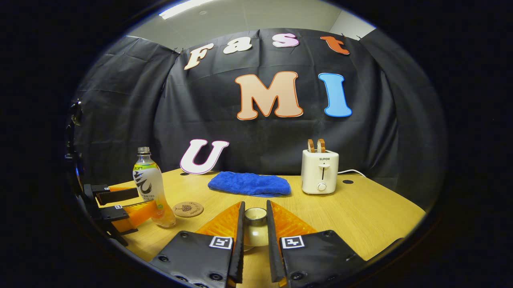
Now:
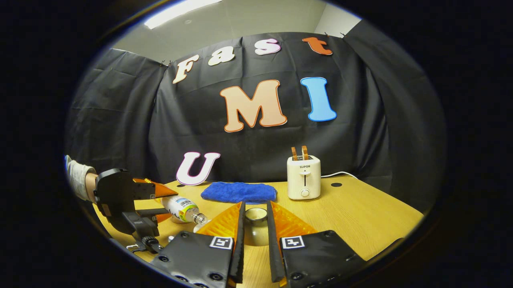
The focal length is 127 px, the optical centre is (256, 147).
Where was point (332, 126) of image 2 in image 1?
[347, 123]
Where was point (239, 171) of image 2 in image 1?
[247, 162]
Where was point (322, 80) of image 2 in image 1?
[339, 77]
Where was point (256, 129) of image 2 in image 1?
[270, 119]
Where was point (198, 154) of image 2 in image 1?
[205, 142]
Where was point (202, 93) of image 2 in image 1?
[216, 79]
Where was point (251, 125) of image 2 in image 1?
[266, 114]
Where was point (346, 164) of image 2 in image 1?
[358, 162]
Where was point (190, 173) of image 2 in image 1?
[195, 161]
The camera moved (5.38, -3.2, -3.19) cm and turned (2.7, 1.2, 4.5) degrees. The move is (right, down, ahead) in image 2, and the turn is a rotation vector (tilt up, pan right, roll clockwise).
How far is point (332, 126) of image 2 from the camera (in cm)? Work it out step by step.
In image 1: (347, 123)
Lens distortion: too large to triangulate
Estimated depth ≈ 61.9 cm
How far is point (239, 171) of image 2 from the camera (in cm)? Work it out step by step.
In image 1: (247, 162)
Lens distortion: small
Without the rotation = (247, 162) rotated by (-2.7, -1.2, -4.5) degrees = (246, 169)
Shift in x = 246 - 239 = 7 px, too small to triangulate
Estimated depth ≈ 82.3 cm
